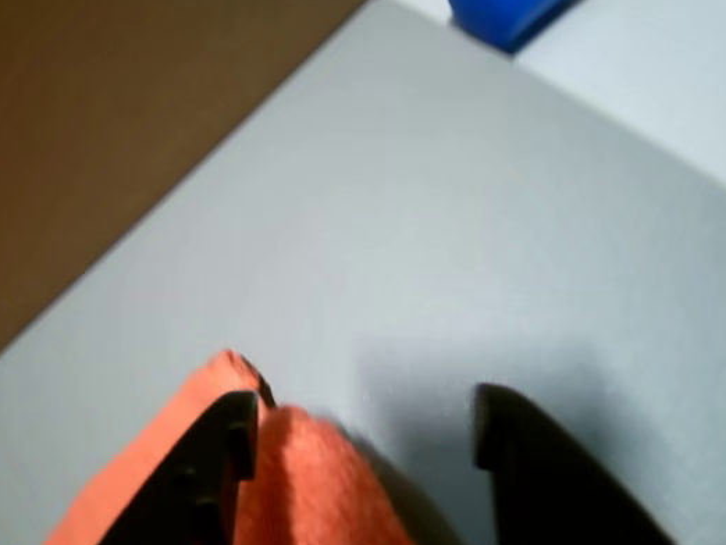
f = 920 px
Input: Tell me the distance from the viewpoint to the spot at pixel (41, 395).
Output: Approximately 21.0 centimeters.
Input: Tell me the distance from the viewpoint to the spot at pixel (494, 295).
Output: Approximately 18.9 centimeters.
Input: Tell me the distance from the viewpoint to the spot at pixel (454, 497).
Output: Approximately 17.3 centimeters.
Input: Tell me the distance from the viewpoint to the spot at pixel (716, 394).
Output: Approximately 16.7 centimeters.
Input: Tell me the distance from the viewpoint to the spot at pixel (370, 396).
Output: Approximately 18.6 centimeters.
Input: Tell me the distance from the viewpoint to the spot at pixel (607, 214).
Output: Approximately 19.0 centimeters.
